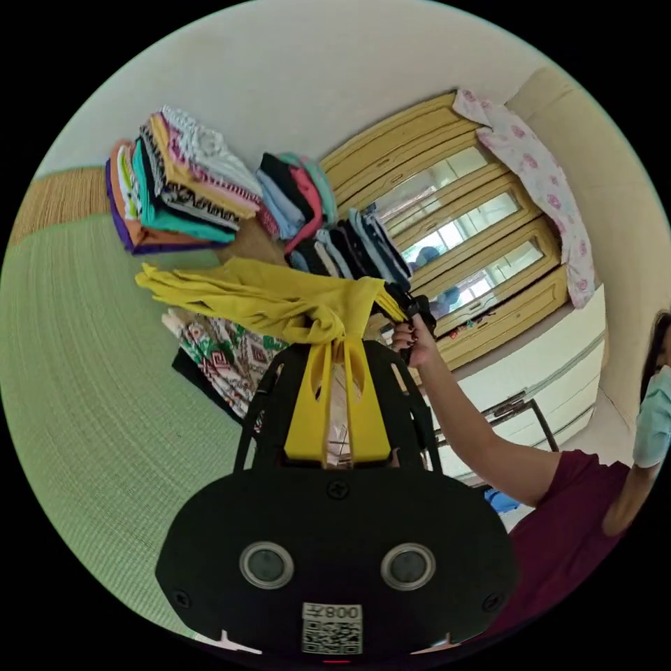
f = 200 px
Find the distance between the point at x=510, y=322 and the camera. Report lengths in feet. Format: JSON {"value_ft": 4.7}
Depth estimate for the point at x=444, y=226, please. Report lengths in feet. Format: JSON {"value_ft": 4.3}
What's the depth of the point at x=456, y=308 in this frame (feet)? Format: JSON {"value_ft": 5.1}
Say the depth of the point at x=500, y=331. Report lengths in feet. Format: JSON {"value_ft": 4.9}
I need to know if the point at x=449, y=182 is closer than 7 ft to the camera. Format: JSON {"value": true}
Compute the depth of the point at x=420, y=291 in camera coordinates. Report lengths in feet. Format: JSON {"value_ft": 5.2}
